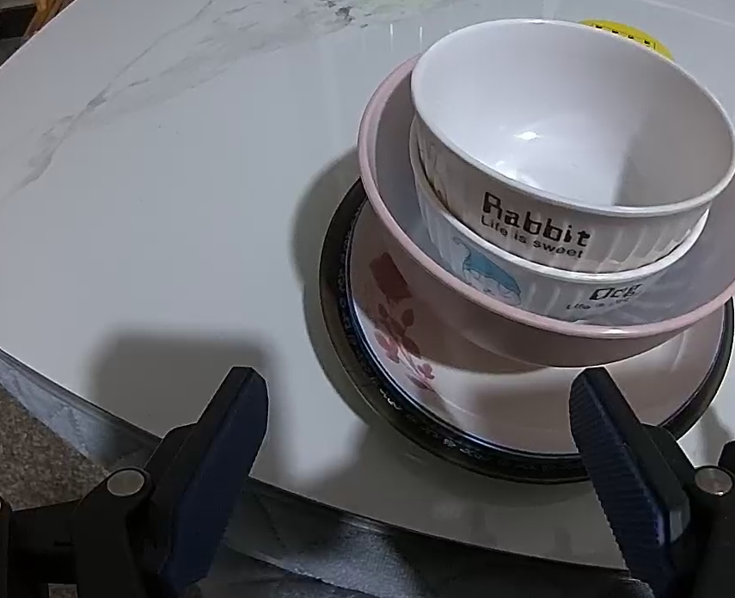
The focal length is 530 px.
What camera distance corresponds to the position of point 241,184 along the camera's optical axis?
30.6cm

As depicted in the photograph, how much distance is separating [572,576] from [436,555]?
63 millimetres

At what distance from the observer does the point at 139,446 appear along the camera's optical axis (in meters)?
0.238

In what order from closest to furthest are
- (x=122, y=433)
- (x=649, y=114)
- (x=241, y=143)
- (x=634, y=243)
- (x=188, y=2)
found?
(x=634, y=243)
(x=649, y=114)
(x=122, y=433)
(x=241, y=143)
(x=188, y=2)

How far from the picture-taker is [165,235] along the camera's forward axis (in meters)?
0.291

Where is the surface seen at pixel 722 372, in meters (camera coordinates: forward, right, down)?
(0.194, 0.155, 0.037)

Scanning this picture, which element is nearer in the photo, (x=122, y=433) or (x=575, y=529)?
(x=575, y=529)

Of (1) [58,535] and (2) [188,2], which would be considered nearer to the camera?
(1) [58,535]

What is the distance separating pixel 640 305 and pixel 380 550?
0.160 metres

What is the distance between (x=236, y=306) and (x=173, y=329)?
0.117 ft

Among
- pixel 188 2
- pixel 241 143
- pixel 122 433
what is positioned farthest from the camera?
pixel 188 2

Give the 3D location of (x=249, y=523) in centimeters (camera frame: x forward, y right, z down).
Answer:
(26.0, -6.4, 12.0)

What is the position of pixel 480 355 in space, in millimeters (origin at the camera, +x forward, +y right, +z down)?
(223, 48, 25)

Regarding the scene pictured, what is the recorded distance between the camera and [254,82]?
36.0 cm

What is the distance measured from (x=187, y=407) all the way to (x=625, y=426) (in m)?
0.201

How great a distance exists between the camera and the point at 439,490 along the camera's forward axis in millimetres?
211

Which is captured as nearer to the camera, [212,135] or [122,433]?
[122,433]

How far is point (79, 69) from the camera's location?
1.312ft

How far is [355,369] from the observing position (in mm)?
204

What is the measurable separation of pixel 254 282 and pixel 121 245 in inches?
3.62

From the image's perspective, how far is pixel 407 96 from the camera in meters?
0.192

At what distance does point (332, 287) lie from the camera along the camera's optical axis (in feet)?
0.730

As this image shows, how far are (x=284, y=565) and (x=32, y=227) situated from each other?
10.36 inches
